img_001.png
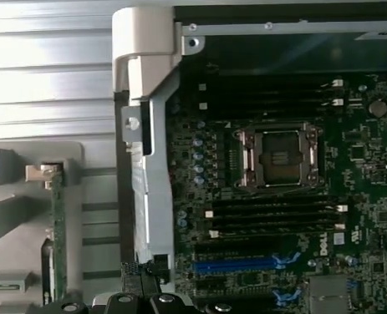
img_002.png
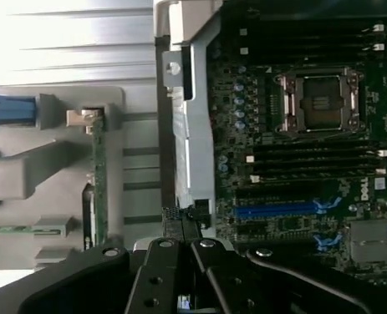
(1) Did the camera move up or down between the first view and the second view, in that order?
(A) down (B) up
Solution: A
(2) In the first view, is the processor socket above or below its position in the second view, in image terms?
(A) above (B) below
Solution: B
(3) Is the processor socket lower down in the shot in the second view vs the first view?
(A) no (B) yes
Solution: A
